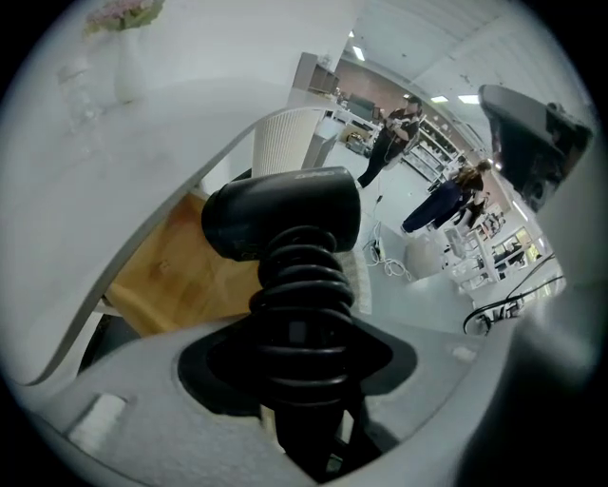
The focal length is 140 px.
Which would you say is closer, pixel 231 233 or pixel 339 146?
pixel 231 233

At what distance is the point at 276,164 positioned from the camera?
64.5 cm

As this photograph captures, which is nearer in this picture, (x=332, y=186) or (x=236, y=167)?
(x=332, y=186)

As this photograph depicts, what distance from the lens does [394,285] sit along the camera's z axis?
1.012 meters

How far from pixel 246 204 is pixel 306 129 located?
0.650m

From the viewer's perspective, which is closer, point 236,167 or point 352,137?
point 236,167

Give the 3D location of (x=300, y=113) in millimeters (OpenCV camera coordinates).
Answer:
(-8, -505, 452)

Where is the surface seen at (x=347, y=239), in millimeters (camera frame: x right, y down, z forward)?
(35, -2, 110)

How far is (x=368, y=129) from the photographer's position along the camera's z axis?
109.05 inches

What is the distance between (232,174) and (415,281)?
1.778 m

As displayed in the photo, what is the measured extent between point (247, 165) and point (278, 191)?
1202 millimetres

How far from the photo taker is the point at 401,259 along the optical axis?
1159mm

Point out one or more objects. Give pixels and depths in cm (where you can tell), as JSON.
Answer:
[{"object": "drawer", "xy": [181, 276]}, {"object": "hair dryer", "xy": [286, 215], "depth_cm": 10.4}]

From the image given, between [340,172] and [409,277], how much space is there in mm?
1404

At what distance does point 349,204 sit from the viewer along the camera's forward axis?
0.335 feet

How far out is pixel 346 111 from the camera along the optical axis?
252.2 centimetres

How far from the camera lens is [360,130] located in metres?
2.718

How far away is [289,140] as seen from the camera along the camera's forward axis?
0.554 metres
